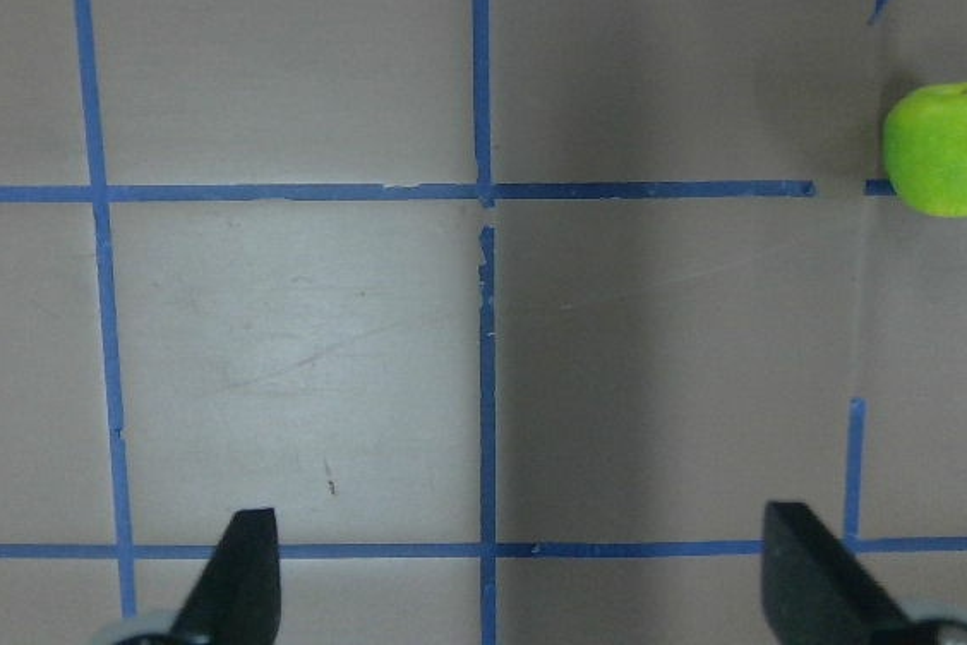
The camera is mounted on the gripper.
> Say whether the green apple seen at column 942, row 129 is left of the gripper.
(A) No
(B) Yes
(A) No
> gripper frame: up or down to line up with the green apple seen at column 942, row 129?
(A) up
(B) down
(A) up
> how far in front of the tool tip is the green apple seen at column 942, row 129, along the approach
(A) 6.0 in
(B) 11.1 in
(B) 11.1 in
